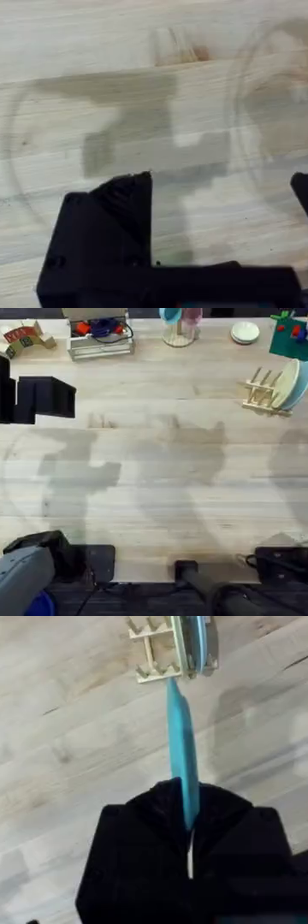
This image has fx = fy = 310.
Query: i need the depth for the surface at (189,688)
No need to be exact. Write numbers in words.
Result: Forty-nine centimetres.
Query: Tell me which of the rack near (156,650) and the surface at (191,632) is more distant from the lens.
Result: The rack near (156,650).
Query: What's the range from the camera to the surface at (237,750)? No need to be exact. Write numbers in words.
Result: Forty-nine centimetres.
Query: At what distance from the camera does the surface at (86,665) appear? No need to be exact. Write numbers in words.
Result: Fifty-two centimetres.
